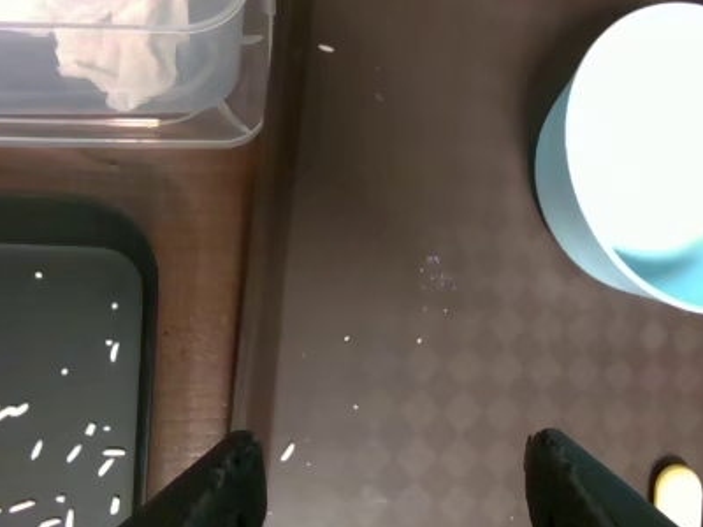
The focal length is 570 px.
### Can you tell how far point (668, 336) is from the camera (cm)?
24.6 cm

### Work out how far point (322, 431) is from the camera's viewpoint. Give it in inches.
8.4 in

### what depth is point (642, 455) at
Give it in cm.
23.7 cm

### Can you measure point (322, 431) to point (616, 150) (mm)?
172 mm

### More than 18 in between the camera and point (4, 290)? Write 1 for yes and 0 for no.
0

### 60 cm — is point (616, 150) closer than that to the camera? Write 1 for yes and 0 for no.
1

